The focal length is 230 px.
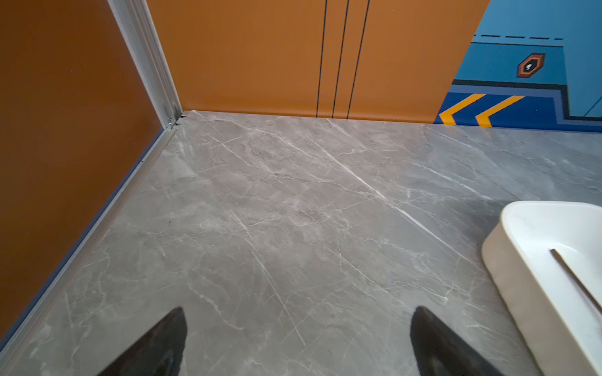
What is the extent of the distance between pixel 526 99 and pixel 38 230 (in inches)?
34.59

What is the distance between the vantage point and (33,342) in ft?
0.742

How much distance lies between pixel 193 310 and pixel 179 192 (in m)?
0.174

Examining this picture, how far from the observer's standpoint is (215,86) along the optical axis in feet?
1.672

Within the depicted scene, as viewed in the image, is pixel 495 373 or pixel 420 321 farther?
pixel 420 321

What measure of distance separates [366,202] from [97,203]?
42.7cm

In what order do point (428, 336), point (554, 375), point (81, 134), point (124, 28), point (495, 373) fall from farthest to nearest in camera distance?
point (124, 28), point (81, 134), point (554, 375), point (428, 336), point (495, 373)

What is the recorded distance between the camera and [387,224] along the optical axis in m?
0.332

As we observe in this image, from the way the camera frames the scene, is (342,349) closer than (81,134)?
Yes

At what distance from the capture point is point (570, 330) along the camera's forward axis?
18.4 cm

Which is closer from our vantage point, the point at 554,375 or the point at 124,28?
the point at 554,375

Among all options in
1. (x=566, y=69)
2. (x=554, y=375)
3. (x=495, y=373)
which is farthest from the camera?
(x=566, y=69)

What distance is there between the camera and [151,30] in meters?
0.438

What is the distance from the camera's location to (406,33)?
0.430 metres

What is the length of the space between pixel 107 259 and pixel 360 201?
1.121ft

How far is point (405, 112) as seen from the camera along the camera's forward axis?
1.749 feet

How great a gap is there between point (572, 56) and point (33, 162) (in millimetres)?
890

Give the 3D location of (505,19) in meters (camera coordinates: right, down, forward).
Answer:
(0.365, -0.280, 0.410)

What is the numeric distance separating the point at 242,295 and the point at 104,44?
16.89 inches

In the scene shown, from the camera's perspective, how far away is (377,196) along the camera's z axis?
36.7cm

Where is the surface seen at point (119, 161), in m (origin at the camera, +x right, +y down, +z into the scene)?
(-0.322, -0.044, 0.415)

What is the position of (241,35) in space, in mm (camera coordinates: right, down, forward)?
(-113, -272, 443)

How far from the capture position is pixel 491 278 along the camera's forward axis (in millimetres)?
283
